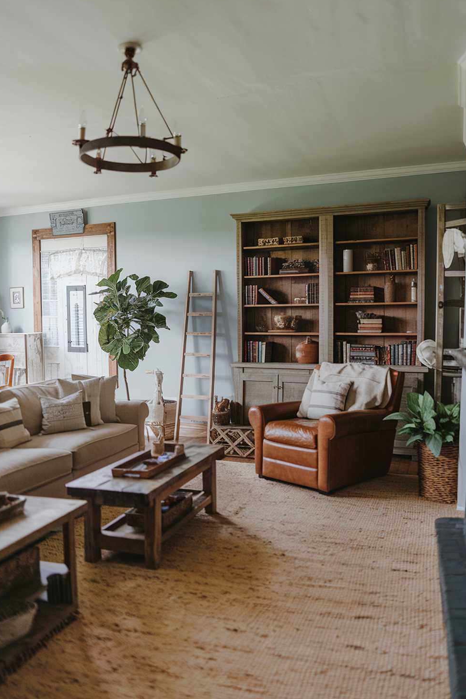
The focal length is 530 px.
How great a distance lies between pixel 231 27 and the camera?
275 cm

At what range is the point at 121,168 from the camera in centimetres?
304

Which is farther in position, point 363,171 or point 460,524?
point 363,171

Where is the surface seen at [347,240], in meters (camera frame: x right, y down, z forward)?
(1.17, -1.11, 5.45)

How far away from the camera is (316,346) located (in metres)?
5.58

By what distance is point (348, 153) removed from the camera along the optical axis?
491cm

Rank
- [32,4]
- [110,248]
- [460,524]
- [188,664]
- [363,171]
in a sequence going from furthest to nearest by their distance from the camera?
[110,248], [363,171], [460,524], [32,4], [188,664]

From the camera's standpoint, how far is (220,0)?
253 cm

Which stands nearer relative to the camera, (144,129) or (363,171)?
(144,129)

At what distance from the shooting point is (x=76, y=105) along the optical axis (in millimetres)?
3776

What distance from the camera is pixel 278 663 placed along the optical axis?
204cm

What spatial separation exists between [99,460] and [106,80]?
2.58m

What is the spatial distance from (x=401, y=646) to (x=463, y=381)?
1950mm

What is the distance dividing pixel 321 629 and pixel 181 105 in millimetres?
3380

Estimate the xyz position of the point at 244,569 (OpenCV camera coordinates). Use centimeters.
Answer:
(6, 116, 281)

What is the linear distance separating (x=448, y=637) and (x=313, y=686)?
0.57 m

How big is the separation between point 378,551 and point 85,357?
501cm

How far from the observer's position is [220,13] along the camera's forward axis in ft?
8.64

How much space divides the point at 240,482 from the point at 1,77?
3.30m

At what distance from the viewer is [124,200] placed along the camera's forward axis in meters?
6.68

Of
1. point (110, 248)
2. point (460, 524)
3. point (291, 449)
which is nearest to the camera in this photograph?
point (460, 524)

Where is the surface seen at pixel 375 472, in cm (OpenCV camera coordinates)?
(114, 99, 429)

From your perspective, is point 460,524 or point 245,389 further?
point 245,389
